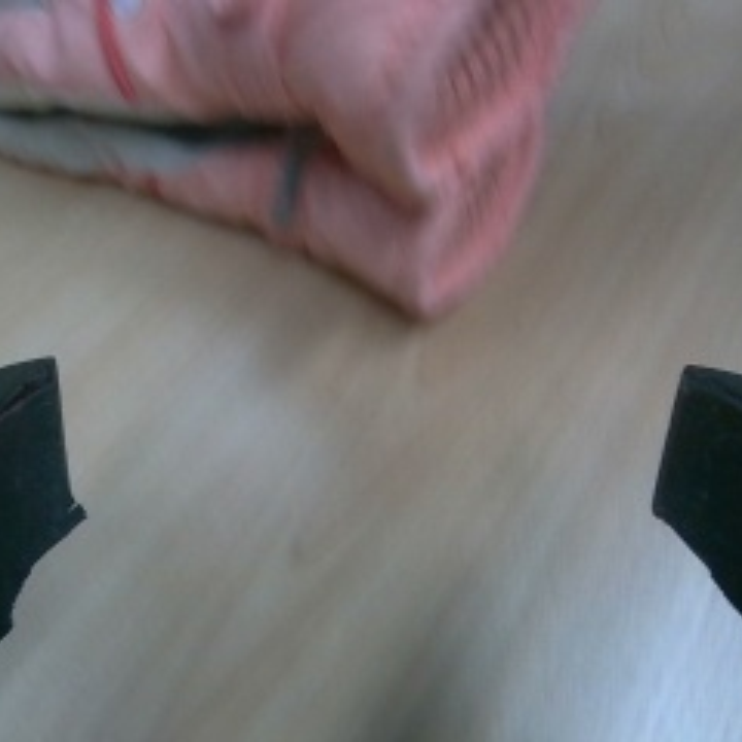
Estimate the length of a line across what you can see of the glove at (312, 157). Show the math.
Physical size ≈ 17.7 cm
Edges: (10, 157), (536, 157)
Size in the image = 536 - 10 = 526 px
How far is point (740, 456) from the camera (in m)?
0.080
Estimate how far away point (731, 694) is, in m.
0.134
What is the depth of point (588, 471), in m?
0.163
